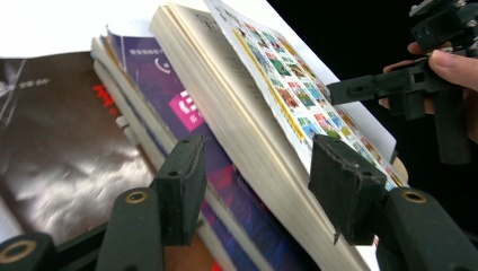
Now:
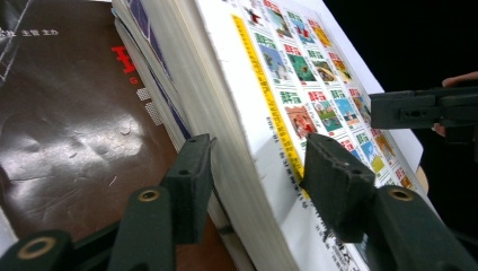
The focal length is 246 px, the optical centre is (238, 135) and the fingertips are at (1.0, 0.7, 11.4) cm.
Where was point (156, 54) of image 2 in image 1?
[133, 83]
